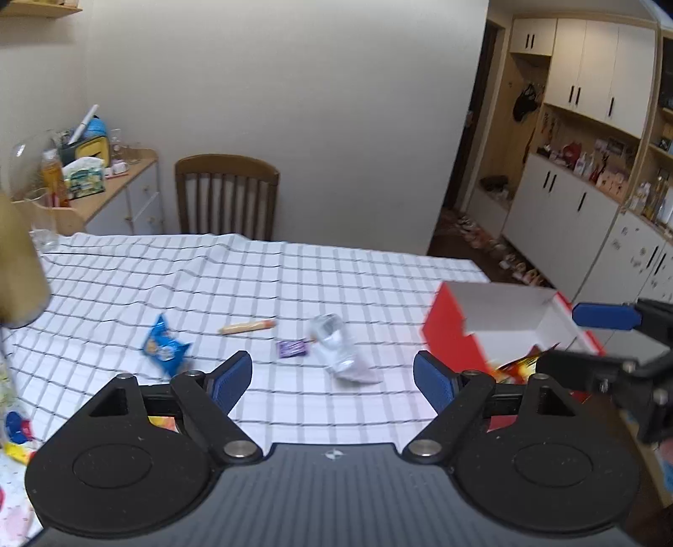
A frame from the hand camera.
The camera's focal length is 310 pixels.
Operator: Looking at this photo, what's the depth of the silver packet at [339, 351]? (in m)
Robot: About 0.452 m
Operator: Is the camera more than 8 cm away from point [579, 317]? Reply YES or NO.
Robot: YES
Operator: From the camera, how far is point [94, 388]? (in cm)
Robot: About 32.4 cm
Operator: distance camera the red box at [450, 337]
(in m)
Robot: About 0.432 m
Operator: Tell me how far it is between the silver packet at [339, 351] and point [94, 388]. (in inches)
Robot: About 14.4 in
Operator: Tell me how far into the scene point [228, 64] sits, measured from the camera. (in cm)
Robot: About 93.9 cm
